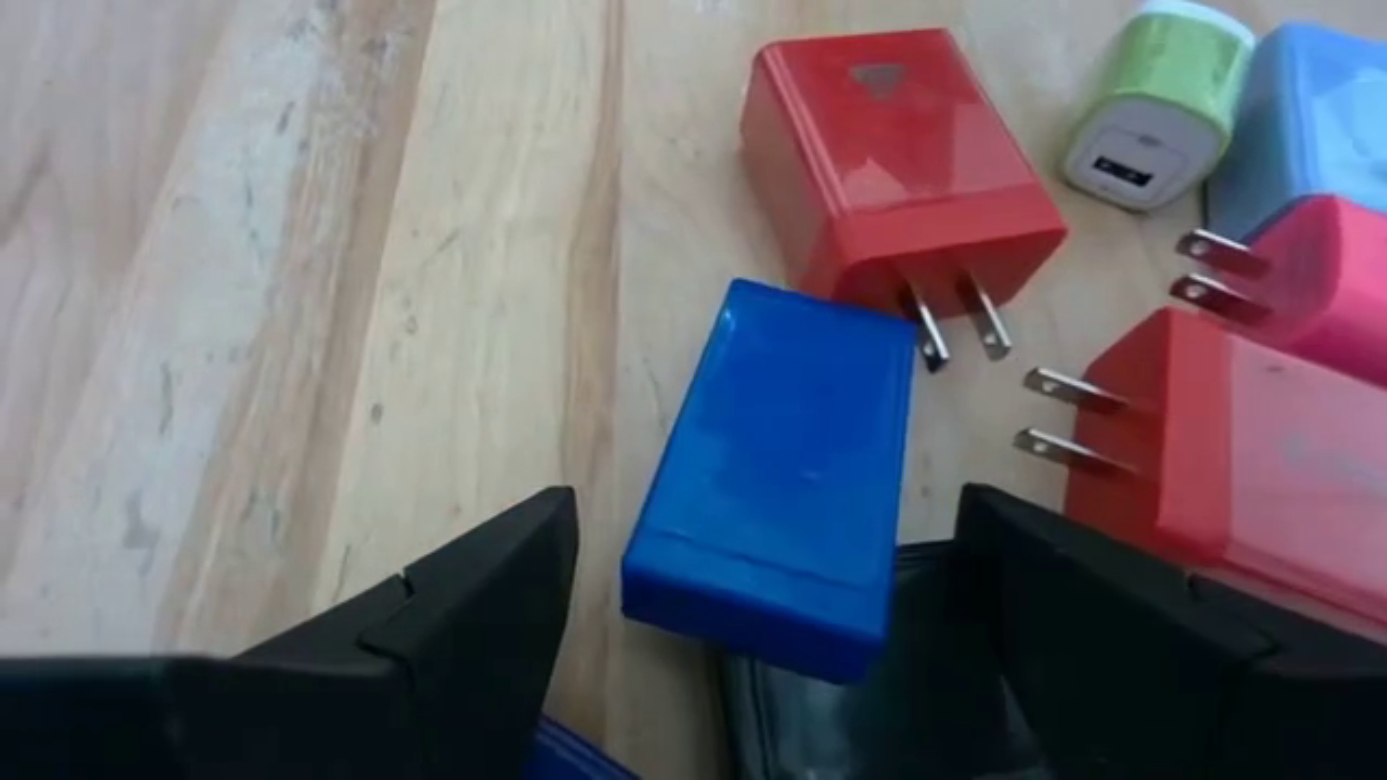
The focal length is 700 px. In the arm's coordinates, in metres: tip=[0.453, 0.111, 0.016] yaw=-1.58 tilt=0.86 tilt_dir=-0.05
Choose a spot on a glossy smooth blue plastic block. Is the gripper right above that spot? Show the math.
Glossy smooth blue plastic block: at (774, 477)
Going straight down, the gripper lands at: (764, 509)
Gap right in the picture ≈ -0.001 m
Gap up in the picture ≈ 0.000 m
Picture right, in the arm's axes = (cos(yaw), sin(yaw)) = (cos(-1.58), sin(-1.58)) = (-0.009, -1.000)
Picture up, in the arm's axes = (-sin(yaw), cos(yaw)) = (1.000, -0.009)
Move = gap right * picture right + gap up * picture up = -0.001 * (-0.009, -1.000) + 0.000 * (1.000, -0.009) = (0.000, 0.001) m
Target = tip + move = (0.453, 0.111) + (0.000, 0.001) = (0.453, 0.112) m
Distance to move = sqrt(0.000^2 + 0.001^2) = 0.001 m
Lined up (within 0.02 m)? 0.001 < 0.02, so yes
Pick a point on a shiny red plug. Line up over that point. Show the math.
Shiny red plug: at (893, 161)
Going straight down, the gripper lands at: (764, 509)
Gap right in the picture ≈ 0.023 m
Gap up in the picture ≈ 0.061 m
Picture right, in the arm's axes = (cos(yaw), sin(yaw)) = (cos(-1.58), sin(-1.58)) = (-0.009, -1.000)
Picture up, in the arm's axes = (-sin(yaw), cos(yaw)) = (1.000, -0.009)
Move = gap right * picture right + gap up * picture up = 0.023 * (-0.009, -1.000) + 0.061 * (1.000, -0.009) = (0.061, -0.024) m
Target = tip + move = (0.453, 0.111) + (0.061, -0.024) = (0.514, 0.087) m
Distance to move = sqrt(0.061^2 + (-0.024)^2) = 0.066 m
Lined up before the move (within 0.02 m)? 0.066 >= 0.02, so no
